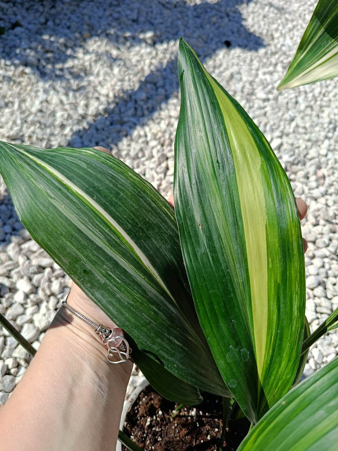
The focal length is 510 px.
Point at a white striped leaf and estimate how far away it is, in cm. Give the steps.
Location: (239, 240)
Opposite edges: (182, 39), (271, 405)
Span in pixels = √((271 - 182)² + (405 - 39)²) = 377 px
Real span ≈ 22.7 cm
Depth = focal length · real span / span in pixels = 510 · 22.7 / 377 = 30.7 cm
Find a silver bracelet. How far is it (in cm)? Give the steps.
Location: (107, 338)
Opposite edges: (63, 301), (130, 358)
Span in pixels = √((130 - 63)² + (358 - 301)²) = 88 px
Real span ≈ 6.0 cm
Depth = focal length · real span / span in pixels = 510 · 6.0 / 88 = 34.8 cm
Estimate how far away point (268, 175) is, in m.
0.31
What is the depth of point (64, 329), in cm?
35.9
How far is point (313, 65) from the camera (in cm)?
33.6
